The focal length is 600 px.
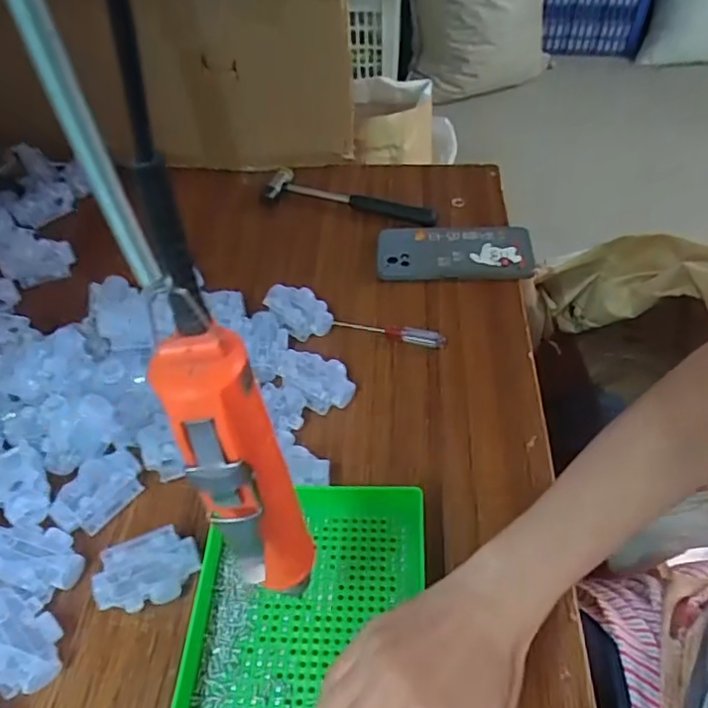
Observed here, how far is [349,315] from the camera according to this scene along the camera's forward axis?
0.597 metres

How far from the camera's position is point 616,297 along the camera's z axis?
76.8cm

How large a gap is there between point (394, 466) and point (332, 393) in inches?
3.19

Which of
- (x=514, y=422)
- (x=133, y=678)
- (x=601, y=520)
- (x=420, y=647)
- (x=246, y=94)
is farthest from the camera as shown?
(x=246, y=94)

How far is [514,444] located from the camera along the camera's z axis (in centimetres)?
49.1

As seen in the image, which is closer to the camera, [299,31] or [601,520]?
[601,520]

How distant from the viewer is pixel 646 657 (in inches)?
17.82

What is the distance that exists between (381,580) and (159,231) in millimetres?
311

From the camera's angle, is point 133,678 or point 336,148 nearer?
point 133,678

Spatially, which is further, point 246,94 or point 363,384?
point 246,94

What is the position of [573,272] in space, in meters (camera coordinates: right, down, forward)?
(0.291, -0.108, 0.794)

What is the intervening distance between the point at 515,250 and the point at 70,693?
1.742 ft

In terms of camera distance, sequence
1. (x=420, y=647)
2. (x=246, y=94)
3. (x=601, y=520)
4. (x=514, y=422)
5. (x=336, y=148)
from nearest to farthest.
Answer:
1. (x=420, y=647)
2. (x=601, y=520)
3. (x=514, y=422)
4. (x=246, y=94)
5. (x=336, y=148)

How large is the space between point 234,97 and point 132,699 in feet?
2.018

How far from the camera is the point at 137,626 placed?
409 mm

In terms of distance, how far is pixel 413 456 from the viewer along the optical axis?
0.493 m

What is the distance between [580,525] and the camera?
343 millimetres

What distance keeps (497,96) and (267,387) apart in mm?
1950

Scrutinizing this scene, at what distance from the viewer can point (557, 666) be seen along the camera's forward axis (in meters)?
0.384

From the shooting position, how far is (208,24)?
67.2 centimetres

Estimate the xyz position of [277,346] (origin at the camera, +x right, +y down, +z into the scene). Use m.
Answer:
(-0.070, -0.007, 0.547)

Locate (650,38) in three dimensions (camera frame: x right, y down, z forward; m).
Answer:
(0.993, -1.056, 2.004)

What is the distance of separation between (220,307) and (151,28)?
31.6 cm
